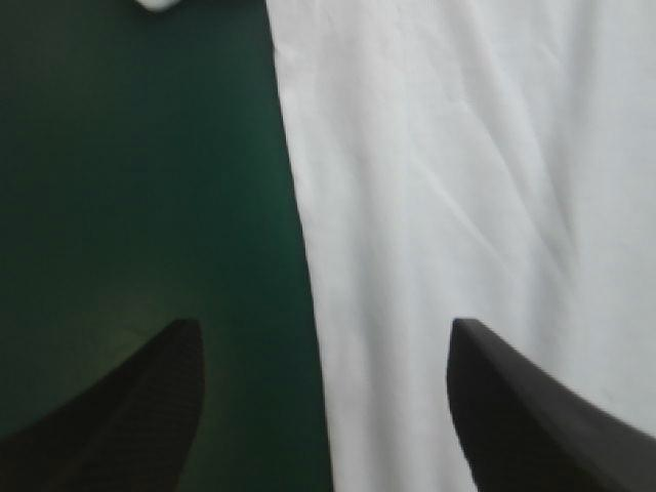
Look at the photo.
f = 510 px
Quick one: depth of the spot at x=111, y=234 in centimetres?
21.6 cm
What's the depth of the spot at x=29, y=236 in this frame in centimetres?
21.7 cm
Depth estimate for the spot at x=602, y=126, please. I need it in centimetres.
21.2 cm
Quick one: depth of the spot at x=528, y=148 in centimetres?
21.1 cm
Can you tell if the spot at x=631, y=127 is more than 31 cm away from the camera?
no
